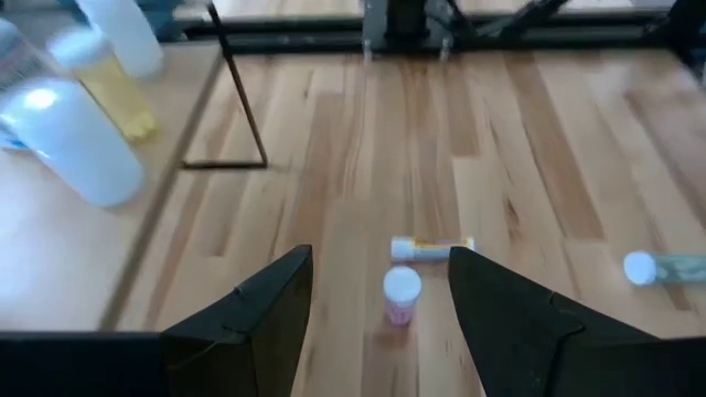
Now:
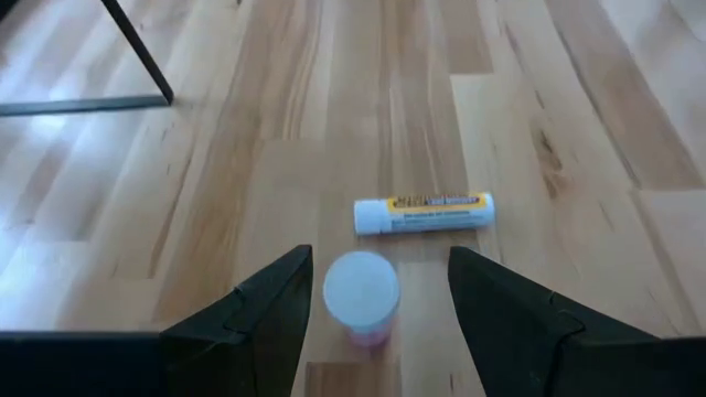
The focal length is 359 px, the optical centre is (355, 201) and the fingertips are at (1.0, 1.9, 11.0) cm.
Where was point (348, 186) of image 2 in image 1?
[385, 229]
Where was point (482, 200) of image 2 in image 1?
[468, 242]
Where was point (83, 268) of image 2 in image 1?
[223, 274]
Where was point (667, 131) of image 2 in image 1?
[588, 203]
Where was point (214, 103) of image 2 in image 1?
[295, 168]
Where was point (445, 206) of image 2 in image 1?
[446, 244]
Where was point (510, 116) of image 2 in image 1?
[489, 188]
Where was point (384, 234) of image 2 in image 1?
[409, 261]
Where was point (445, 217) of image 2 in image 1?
[445, 252]
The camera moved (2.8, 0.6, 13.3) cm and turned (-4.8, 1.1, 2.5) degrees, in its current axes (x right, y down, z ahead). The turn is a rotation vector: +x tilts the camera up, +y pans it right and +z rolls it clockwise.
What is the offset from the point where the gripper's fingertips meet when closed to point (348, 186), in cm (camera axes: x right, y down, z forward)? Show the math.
In image 1: (385, 229)
Lens distortion: small
Without the rotation = (385, 229) rotated by (4.8, -1.1, -2.5) degrees = (379, 198)
Shift in x = 379 - 348 = 31 px
Pixels from centre = 379 - 355 = 24 px
Depth = (focal length × move right - pixels from centre × move ahead) / shift = (359 × 2.8 - 24 × 13.3) / 31 = (1005.2 - 319.2) / 31 = 686 / 31 = 22.1 cm
Right of the camera = (x - centre x) × depth / focal length = (348 - 355) × 22.1 / 359 = -0.4 cm
Down from the camera = (y - centre y) × depth / focal length = (186 - 201) × 22.1 / 359 = -0.9 cm
Offset = (right, down, depth) - fingertips = (-0.4, -0.9, 22.1) - (1.0, 1.9, 11.0) = (-1.4, -2.8, 11.1) cm
Between the fingers? no
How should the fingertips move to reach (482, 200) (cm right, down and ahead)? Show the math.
In image 1: (468, 242)
Lens distortion: small
Without the rotation = (468, 242) rotated by (4.8, -1.1, -2.5) degrees = (461, 207)
Shift in x = 461 - 482 = -21 px
Pixels from centre = 461 - 355 = 106 px
Depth = (focal length × move right - pixels from centre × move ahead) / shift = (359 × 2.8 - 106 × 13.3) / (-21) = (1005.2 - 1409.8) / (-21) = -404.6 / (-21) = 19.3 cm
Right of the camera = (x - centre x) × depth / focal length = (482 - 355) × 19.3 / 359 = 6.8 cm
Down from the camera = (y - centre y) × depth / focal length = (200 - 201) × 19.3 / 359 = -0.1 cm
Offset = (right, down, depth) - fingertips = (6.8, -0.1, 19.3) - (1.0, 1.9, 11.0) = (5.8, -2.0, 8.3) cm
Between the fingers? no
